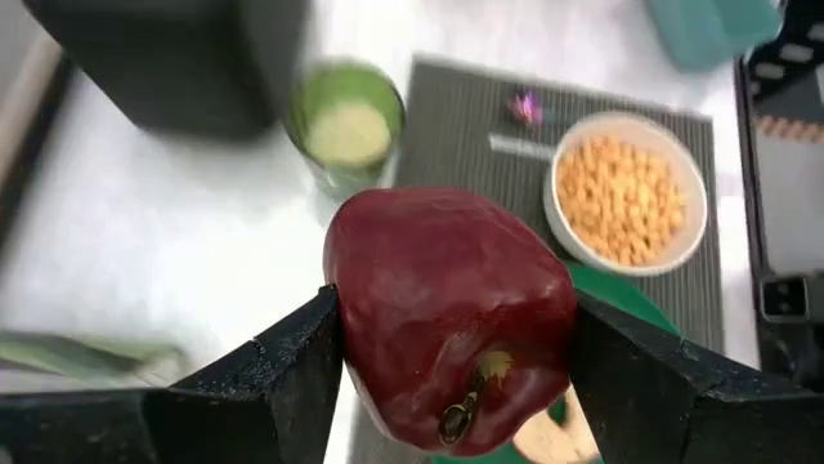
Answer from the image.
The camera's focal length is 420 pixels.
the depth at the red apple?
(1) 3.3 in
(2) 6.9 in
1

